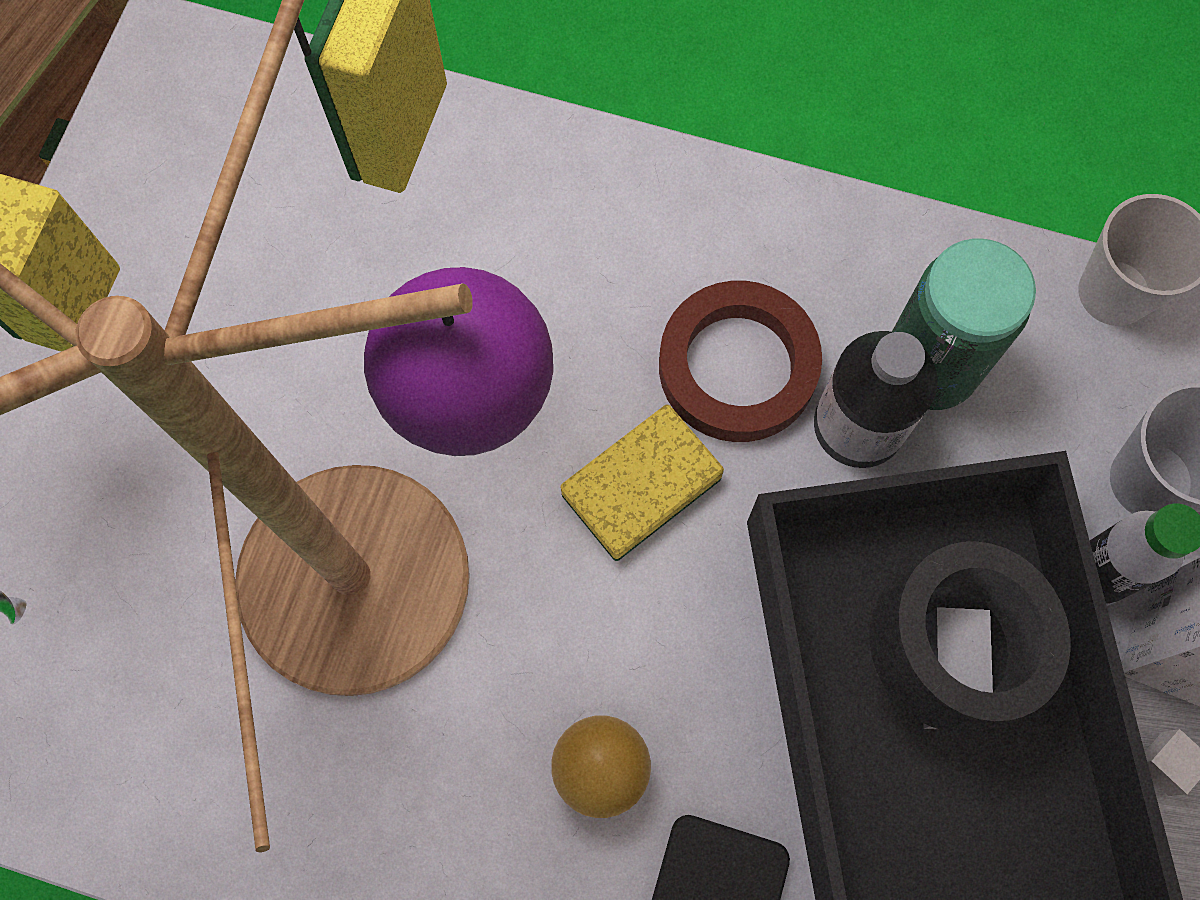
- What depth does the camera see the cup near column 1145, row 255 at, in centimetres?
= 93
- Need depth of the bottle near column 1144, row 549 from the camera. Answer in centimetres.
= 77
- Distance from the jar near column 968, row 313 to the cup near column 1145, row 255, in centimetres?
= 22
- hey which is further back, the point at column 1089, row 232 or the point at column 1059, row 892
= point at column 1089, row 232
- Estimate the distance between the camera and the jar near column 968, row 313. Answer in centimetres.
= 79
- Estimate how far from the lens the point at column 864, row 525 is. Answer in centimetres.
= 89
